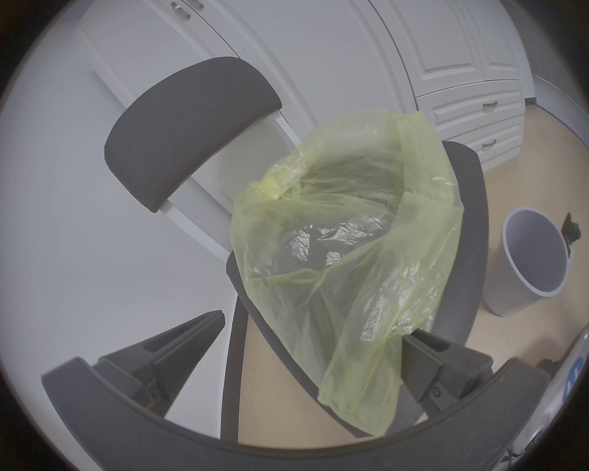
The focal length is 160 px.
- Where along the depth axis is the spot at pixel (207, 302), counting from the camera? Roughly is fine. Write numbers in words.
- six hundred fifteen millimetres
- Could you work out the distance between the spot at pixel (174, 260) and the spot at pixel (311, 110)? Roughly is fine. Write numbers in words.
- seven hundred thirty-three millimetres
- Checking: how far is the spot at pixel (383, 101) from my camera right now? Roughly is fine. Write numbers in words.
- three hundred forty-one millimetres
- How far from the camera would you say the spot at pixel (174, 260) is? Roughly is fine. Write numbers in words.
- five hundred fifty-seven millimetres
